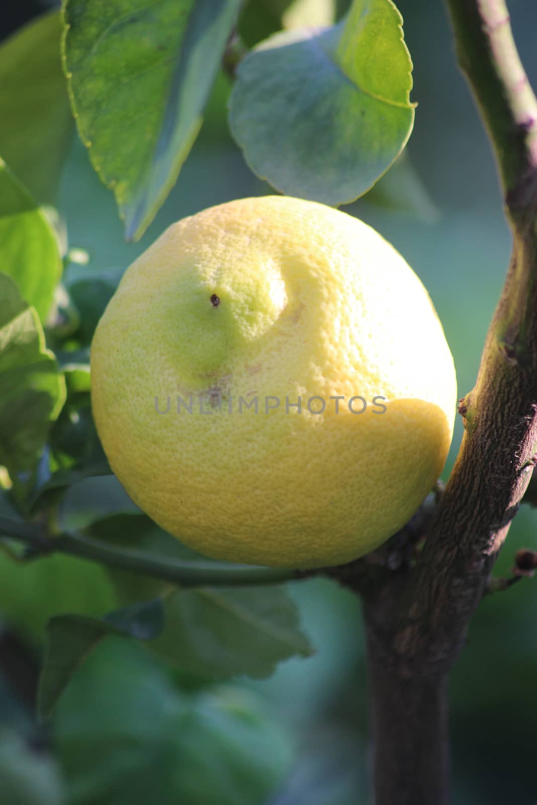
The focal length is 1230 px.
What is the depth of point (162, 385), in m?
0.212
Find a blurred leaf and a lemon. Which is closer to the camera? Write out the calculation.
Blurred leaf: at (206, 611), depth ≈ 29.9 cm
Lemon: at (275, 383), depth ≈ 20.6 cm
Depths: 20.6 < 29.9
Answer: lemon
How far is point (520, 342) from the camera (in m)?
0.197
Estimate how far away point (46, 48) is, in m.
0.293
